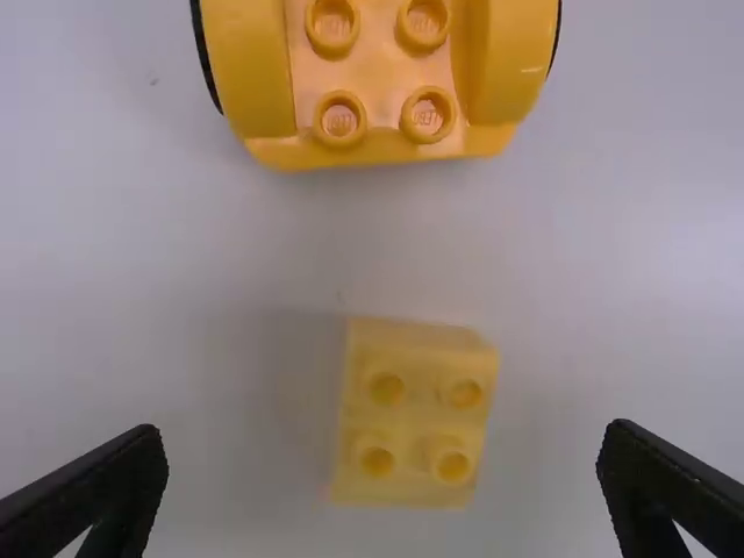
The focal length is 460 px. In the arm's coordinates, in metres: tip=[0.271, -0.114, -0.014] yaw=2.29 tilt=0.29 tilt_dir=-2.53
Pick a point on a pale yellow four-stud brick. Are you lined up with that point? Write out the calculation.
Pale yellow four-stud brick: at (413, 415)
Where the gripper would land: (384, 447)
Error right in the picture ≈ 0.007 m
Error up in the picture ≈ 0.006 m
Picture right, in the arm's axes = (cos(yaw), sin(yaw)) = (cos(2.29), sin(2.29)) = (-0.659, 0.752)
Picture up, in the arm's axes = (-sin(yaw), cos(yaw)) = (-0.752, -0.659)
Move = error right × picture right + error up × picture up = 0.007 × (-0.659, 0.752) + 0.006 × (-0.752, -0.659) = (-0.009, 0.001) m
Target = tip + move = (0.271, -0.114) + (-0.009, 0.001) = (0.262, -0.113) m
Length of the move = √((-0.009)² + 0.001²) = 0.009 m
Lined up (within 0.02 m)? 0.009 < 0.02, so yes
